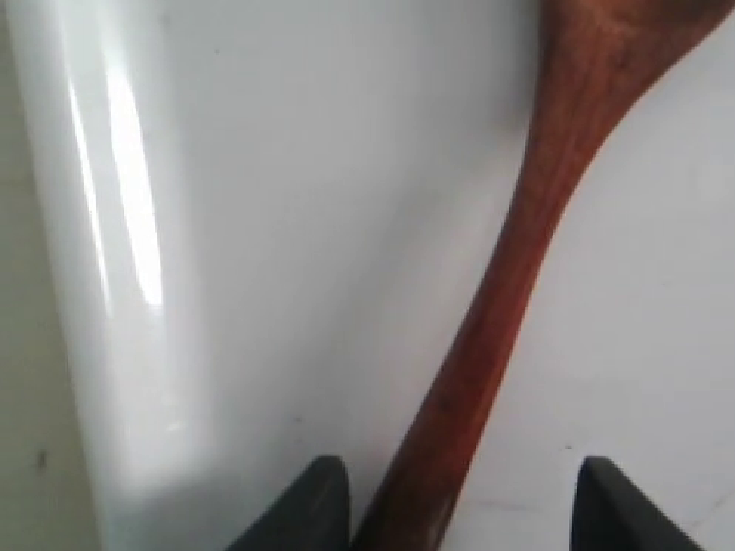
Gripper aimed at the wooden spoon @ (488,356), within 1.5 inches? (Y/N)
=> Y.
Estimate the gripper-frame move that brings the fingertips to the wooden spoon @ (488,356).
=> 0.1 inches to the right, 1.0 inches up, 0.3 inches forward.
